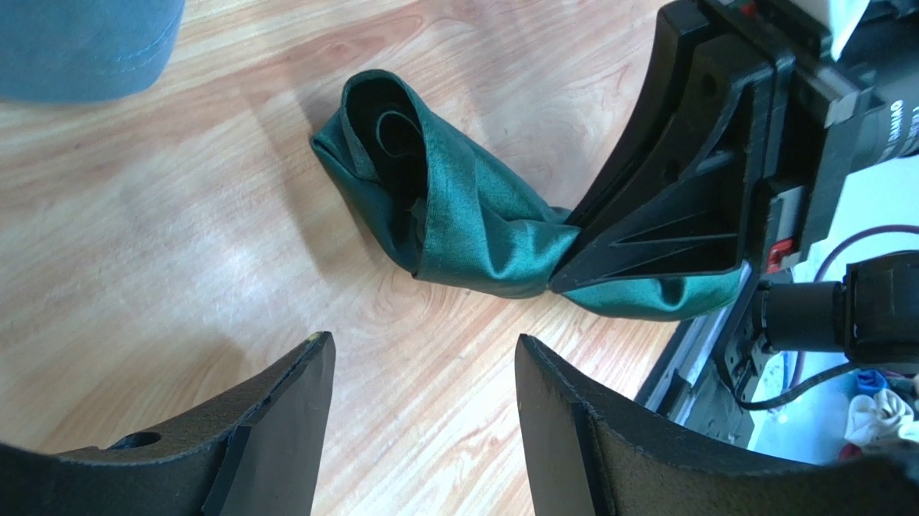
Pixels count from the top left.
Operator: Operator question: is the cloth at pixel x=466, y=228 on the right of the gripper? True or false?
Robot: true
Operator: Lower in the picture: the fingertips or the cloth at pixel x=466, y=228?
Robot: The fingertips are lower in the picture.
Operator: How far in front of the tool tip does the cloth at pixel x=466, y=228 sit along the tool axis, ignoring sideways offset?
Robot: Around 4.7 centimetres to go.
